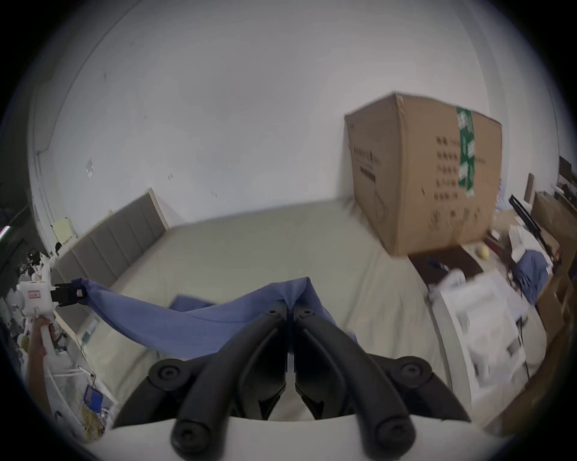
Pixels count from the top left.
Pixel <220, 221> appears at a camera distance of one hundred eight centimetres.
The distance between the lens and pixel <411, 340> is twenty-seven centimetres.
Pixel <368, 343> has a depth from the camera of thirty centimetres.
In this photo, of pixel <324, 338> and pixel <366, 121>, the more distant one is pixel <366, 121>.
